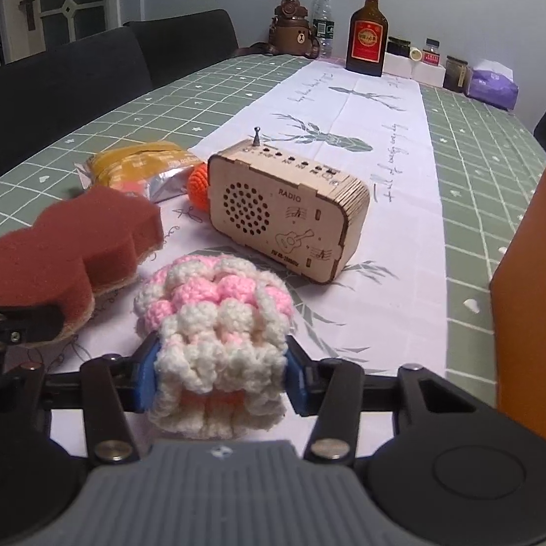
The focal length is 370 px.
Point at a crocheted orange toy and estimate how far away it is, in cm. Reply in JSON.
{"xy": [197, 184], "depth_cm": 30.7}
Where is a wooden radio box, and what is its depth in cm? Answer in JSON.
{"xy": [292, 209], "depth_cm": 23.8}
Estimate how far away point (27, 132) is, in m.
0.439
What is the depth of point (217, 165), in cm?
26.2
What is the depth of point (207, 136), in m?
0.458
